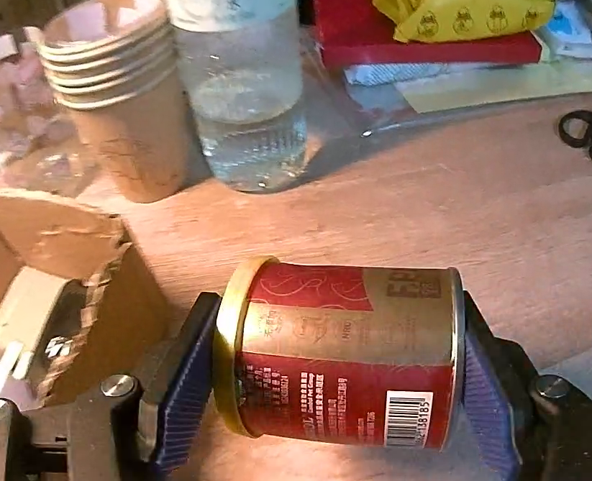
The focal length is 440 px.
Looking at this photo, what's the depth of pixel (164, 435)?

About 7.3 cm

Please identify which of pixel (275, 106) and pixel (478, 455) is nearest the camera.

Pixel (478, 455)

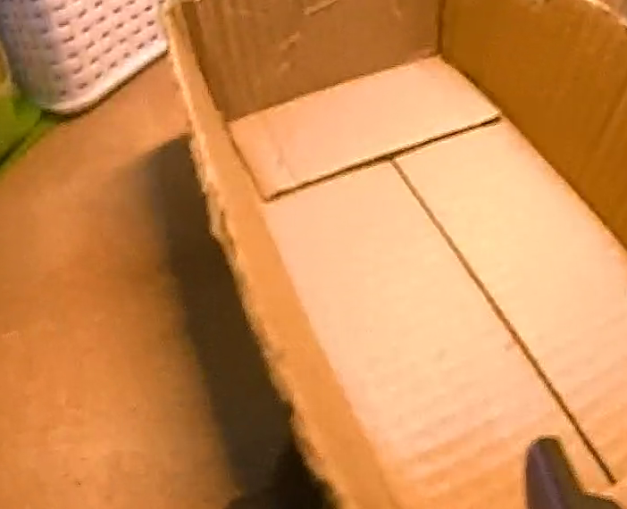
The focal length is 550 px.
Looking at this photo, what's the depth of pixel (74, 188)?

About 22.7 cm

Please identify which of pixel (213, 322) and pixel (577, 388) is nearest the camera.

Pixel (577, 388)

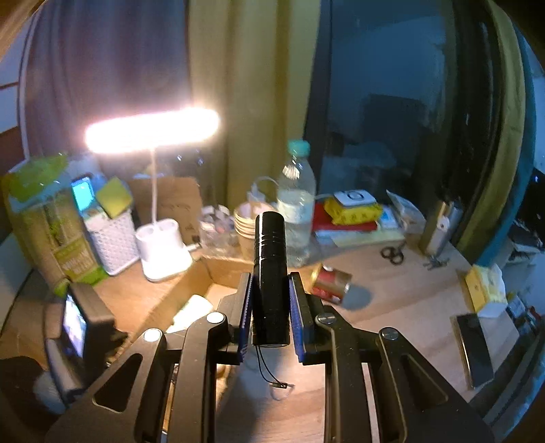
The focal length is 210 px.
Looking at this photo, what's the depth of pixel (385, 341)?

About 6.1 cm

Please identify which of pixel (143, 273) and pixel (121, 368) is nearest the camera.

Pixel (121, 368)

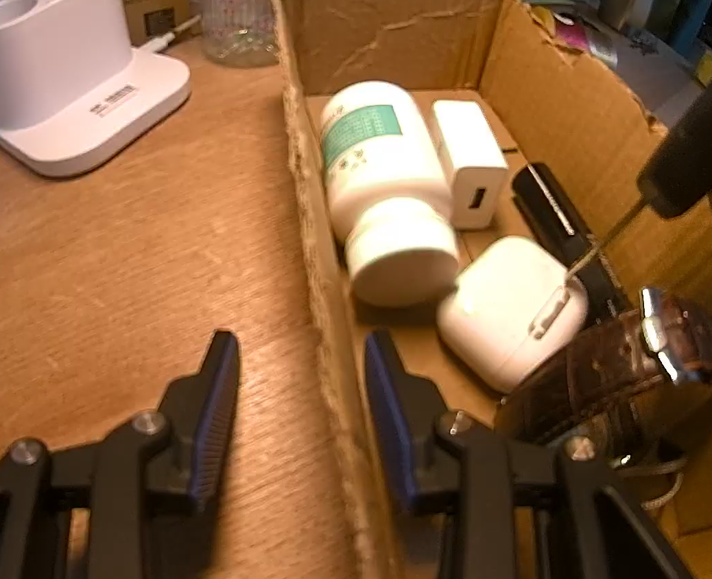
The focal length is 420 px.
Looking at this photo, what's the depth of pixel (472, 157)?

About 13.9 cm

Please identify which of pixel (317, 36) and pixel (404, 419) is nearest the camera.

Pixel (404, 419)

